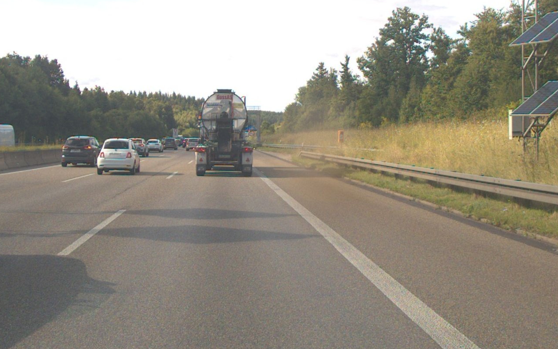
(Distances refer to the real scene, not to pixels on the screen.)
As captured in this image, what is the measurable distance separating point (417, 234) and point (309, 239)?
6.44ft

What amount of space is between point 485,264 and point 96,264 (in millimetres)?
4849

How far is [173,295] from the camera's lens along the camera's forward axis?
6.90m

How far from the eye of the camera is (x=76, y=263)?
28.3ft

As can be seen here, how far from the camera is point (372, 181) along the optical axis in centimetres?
2507

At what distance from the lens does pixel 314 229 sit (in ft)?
39.8

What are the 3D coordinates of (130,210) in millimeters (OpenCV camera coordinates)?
(-3189, 746, 14968)

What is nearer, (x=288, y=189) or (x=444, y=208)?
(x=444, y=208)

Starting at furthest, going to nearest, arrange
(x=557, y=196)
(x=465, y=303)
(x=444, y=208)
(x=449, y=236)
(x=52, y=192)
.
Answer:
(x=52, y=192), (x=444, y=208), (x=557, y=196), (x=449, y=236), (x=465, y=303)

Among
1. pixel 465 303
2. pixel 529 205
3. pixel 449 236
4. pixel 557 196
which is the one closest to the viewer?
pixel 465 303

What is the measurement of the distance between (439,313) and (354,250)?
3656 mm

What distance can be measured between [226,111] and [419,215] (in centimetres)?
1635

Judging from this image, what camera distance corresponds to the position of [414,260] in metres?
9.26

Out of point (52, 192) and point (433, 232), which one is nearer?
point (433, 232)

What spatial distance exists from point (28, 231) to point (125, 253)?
2.95 metres

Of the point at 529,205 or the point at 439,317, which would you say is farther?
the point at 529,205

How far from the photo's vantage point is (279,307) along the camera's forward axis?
6.42 meters

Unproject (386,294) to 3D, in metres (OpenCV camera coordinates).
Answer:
(1.07, 1.15, 7.18)

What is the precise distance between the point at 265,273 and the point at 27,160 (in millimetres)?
32707

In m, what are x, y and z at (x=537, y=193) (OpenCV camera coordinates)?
(4.71, 0.33, 13.12)

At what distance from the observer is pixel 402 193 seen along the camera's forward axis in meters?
20.5

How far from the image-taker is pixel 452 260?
934 centimetres

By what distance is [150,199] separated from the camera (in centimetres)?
1788
